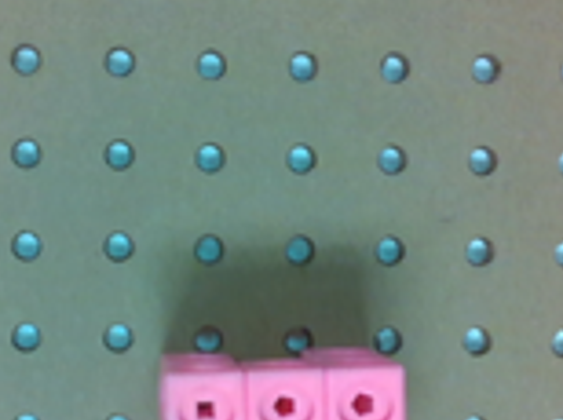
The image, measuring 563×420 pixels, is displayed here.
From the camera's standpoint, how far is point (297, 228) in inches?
12.36

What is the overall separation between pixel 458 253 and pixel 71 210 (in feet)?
0.358

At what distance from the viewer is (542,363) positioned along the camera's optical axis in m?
0.324

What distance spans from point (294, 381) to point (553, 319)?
90 millimetres

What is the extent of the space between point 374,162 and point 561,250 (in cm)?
5.9

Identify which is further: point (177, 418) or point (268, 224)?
point (268, 224)

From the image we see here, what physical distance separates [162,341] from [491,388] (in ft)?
0.310

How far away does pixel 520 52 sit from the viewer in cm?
32.4

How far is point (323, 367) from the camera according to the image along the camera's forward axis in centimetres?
28.0

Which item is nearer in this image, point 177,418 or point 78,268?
point 177,418

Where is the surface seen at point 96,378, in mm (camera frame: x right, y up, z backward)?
(-51, -47, -306)

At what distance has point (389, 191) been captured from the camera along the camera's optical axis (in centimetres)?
31.8

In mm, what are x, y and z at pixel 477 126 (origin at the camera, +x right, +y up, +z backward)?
(54, 23, -322)

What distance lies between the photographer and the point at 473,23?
322mm

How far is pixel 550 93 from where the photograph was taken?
32.5 centimetres

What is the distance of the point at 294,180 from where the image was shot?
314 mm

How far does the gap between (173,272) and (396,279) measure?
2.47 inches

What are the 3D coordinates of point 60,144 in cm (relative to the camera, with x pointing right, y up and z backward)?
(-6.0, 1.8, -30.5)

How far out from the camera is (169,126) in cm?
30.9

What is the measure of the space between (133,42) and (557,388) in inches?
6.07

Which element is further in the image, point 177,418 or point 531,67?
point 531,67
